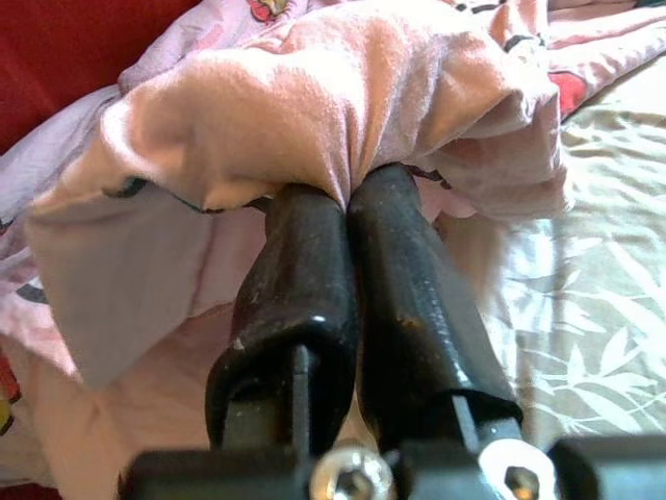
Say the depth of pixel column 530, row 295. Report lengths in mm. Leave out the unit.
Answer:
310
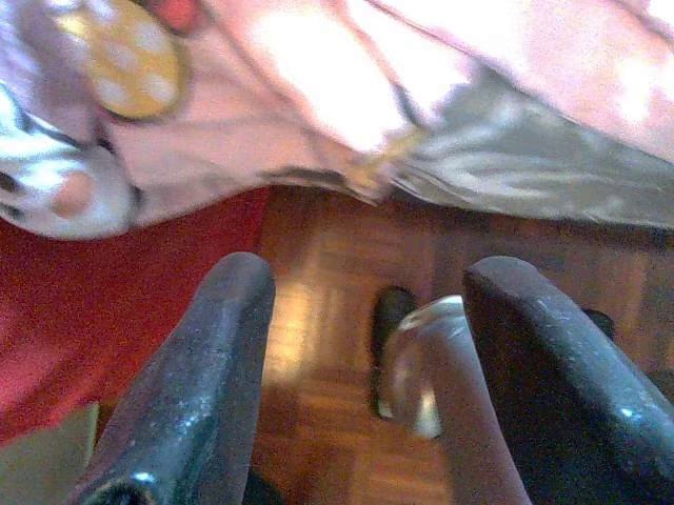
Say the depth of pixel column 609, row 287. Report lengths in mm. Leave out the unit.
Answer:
641
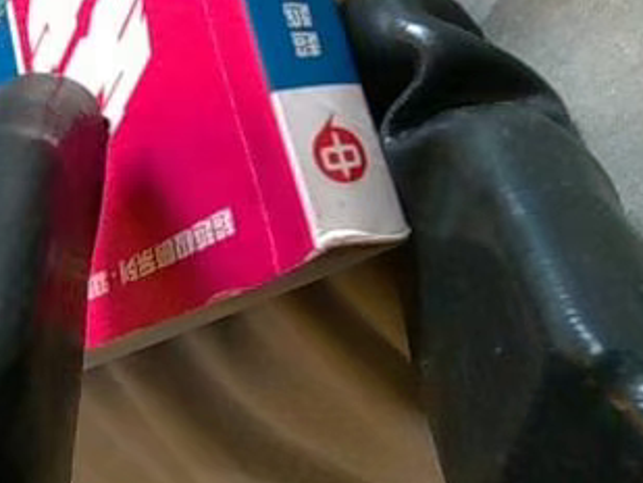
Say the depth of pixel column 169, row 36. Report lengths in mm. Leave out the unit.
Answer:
99
